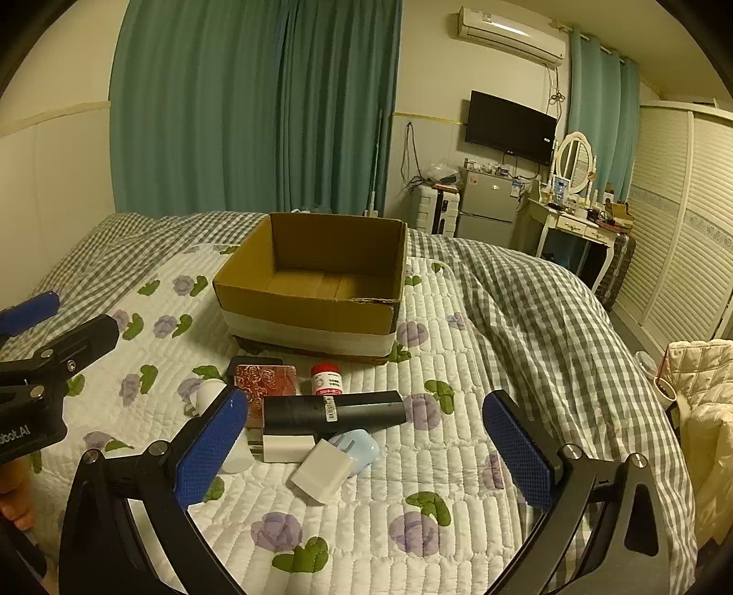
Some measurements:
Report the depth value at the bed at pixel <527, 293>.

The distance from the camera to the bed at pixel <527, 293> is 15.0in.

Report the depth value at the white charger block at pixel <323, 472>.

The distance from the camera to the white charger block at pixel <323, 472> is 8.7in.

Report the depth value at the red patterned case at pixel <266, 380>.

The distance from the camera to the red patterned case at pixel <266, 380> is 11.2in.

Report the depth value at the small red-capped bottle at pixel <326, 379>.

The distance from the camera to the small red-capped bottle at pixel <326, 379> is 12.2in.

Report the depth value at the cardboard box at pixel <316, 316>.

The distance from the camera to the cardboard box at pixel <316, 316> is 11.8in.

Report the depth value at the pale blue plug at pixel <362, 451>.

The distance from the camera to the pale blue plug at pixel <362, 451> is 9.8in.

